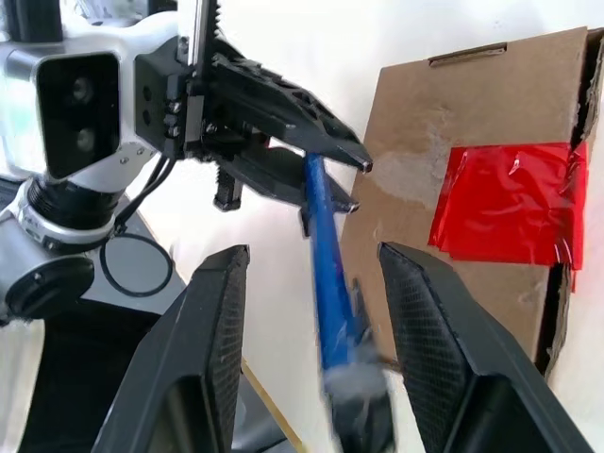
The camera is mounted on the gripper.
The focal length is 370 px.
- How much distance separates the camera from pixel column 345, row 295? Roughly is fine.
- 8 centimetres
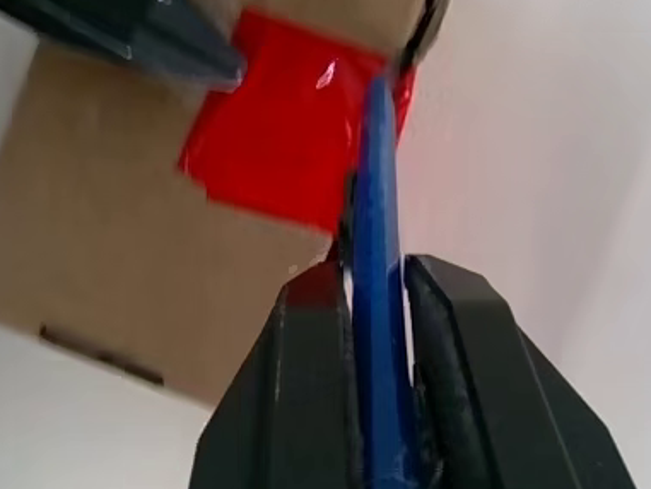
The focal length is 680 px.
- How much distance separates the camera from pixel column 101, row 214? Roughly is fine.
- 16 centimetres
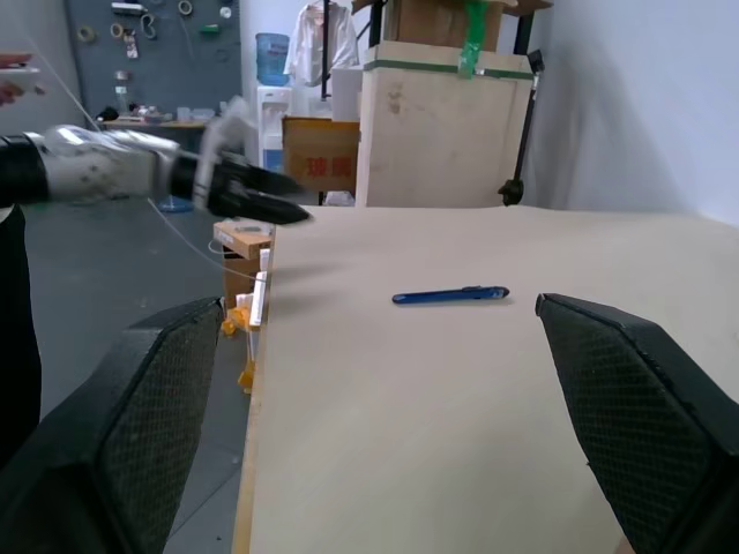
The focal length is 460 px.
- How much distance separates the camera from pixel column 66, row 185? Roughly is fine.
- 38 centimetres
